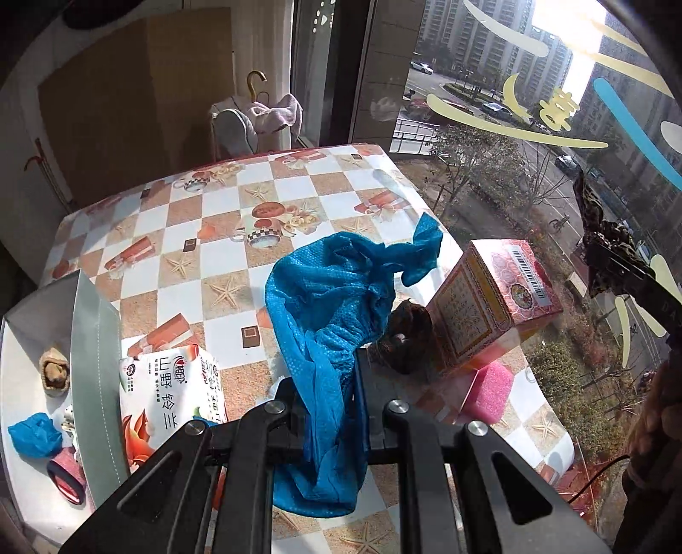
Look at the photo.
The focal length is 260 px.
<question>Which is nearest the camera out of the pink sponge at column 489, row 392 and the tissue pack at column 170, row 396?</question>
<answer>The tissue pack is closest.</answer>
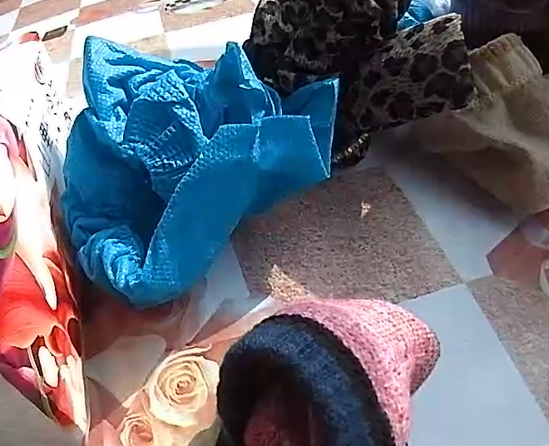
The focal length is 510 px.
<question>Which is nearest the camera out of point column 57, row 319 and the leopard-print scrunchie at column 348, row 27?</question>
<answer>Point column 57, row 319 is closest.</answer>
